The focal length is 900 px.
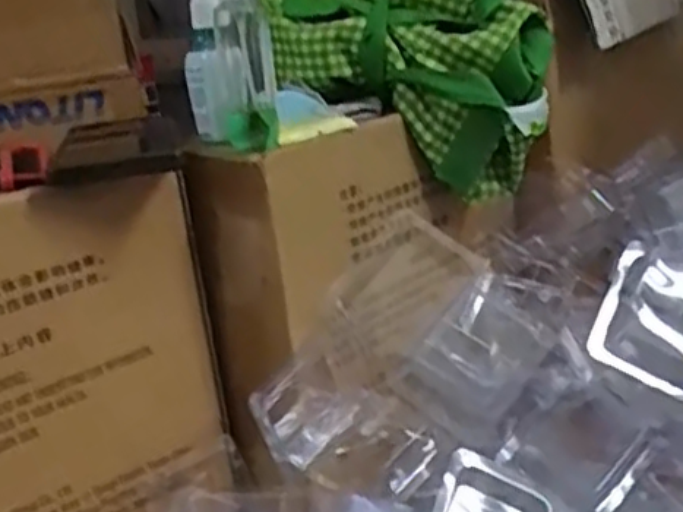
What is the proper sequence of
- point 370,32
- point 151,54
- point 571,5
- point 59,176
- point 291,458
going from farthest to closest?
point 151,54, point 571,5, point 370,32, point 291,458, point 59,176

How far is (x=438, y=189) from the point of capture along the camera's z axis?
67.3 cm

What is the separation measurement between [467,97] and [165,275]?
241 millimetres

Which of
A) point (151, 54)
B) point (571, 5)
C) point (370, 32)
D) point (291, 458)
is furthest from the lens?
point (151, 54)

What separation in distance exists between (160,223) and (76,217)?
0.056 metres

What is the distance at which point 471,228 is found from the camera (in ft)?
2.352

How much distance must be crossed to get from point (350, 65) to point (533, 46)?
0.426ft

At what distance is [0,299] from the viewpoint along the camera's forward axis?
51.0 centimetres

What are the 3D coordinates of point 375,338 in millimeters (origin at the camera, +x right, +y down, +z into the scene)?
(24, 59, 638)

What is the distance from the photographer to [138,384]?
57.7 centimetres

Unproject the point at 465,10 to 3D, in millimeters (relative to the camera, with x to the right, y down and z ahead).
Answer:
(88, -174, 640)

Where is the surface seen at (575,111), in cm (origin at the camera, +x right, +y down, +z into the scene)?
(19.3, -11.9, 74.5)

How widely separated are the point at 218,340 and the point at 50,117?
9.84 inches

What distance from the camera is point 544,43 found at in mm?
634

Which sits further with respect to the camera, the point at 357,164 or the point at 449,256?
the point at 449,256

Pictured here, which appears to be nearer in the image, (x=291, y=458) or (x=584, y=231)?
(x=291, y=458)

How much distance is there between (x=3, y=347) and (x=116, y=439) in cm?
9.7

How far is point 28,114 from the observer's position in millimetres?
744

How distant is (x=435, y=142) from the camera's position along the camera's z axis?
25.16 inches

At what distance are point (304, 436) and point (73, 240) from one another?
0.190 m

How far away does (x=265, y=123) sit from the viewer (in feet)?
1.823

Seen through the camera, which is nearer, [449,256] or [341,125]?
[341,125]

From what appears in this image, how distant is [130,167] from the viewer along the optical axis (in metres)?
0.521
